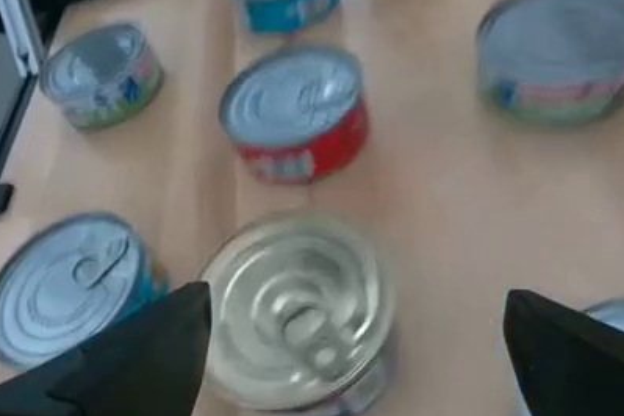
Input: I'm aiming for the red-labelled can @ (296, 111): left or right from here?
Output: Left
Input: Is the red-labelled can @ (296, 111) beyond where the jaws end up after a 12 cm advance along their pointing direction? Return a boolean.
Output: True
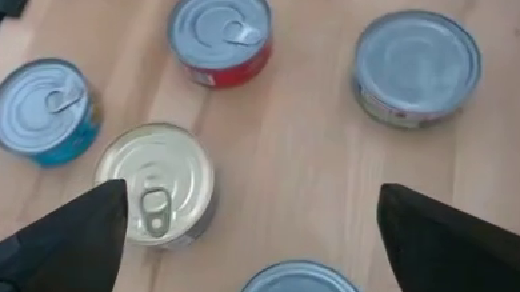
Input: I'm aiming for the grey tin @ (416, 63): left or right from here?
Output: Right
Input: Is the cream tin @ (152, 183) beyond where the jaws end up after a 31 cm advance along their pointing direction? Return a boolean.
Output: False
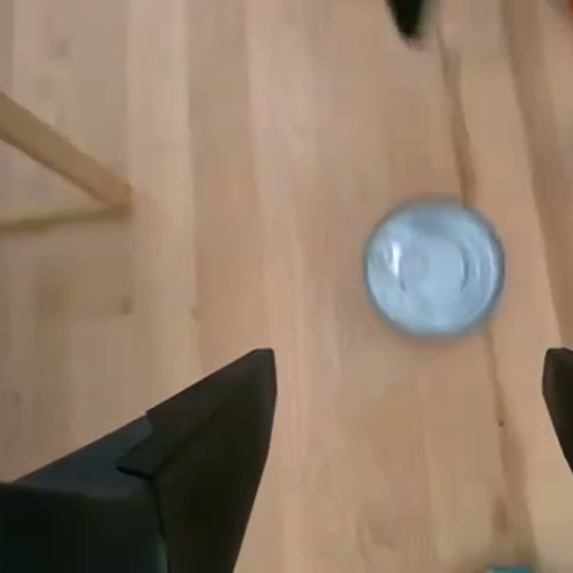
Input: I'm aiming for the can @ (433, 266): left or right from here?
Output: Right
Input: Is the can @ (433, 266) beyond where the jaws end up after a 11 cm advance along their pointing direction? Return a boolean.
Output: True
